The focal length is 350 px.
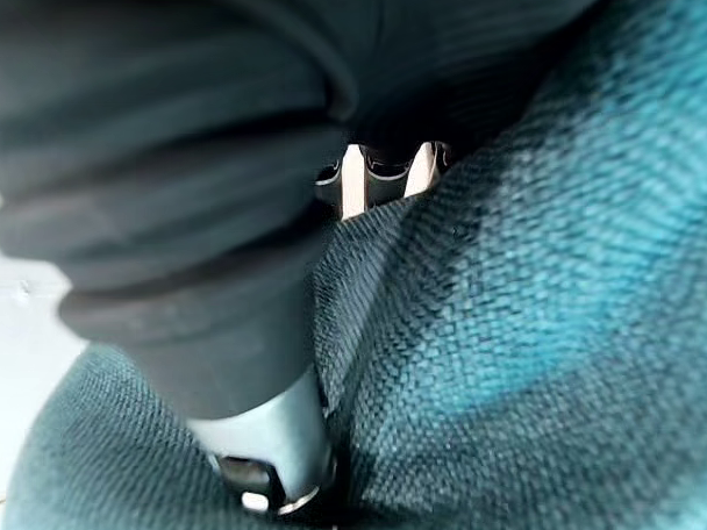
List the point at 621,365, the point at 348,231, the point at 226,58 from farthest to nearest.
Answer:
1. the point at 348,231
2. the point at 621,365
3. the point at 226,58

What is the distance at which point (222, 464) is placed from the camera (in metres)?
0.064

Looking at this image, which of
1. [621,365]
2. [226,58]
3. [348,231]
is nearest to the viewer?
[226,58]

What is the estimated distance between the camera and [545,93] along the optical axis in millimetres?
63

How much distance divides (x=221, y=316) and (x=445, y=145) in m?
0.066

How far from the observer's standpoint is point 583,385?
6.3cm

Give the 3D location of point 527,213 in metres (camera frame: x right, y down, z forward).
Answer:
(0.031, -0.009, 0.064)

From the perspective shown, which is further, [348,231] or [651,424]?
[348,231]

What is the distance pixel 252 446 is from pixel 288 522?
1.8 cm

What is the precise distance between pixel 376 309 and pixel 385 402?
0.067 ft

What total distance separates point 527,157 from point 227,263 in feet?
0.180

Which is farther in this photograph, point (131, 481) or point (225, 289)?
point (131, 481)

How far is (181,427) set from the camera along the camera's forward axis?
0.079 metres

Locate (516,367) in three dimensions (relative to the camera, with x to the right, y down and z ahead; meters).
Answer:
(0.031, 0.020, 0.066)

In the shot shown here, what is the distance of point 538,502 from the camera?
5.7 cm

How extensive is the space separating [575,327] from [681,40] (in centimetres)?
4.7

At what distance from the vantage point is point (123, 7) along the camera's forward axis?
3.2 centimetres

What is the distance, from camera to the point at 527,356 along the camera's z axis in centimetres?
6.6

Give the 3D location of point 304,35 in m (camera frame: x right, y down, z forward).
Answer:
(-0.006, -0.027, 0.043)

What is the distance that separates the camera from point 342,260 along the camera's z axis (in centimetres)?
9.2

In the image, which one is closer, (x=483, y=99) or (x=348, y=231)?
(x=483, y=99)

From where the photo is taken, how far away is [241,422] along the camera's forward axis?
0.059 m

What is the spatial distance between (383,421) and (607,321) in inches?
1.85
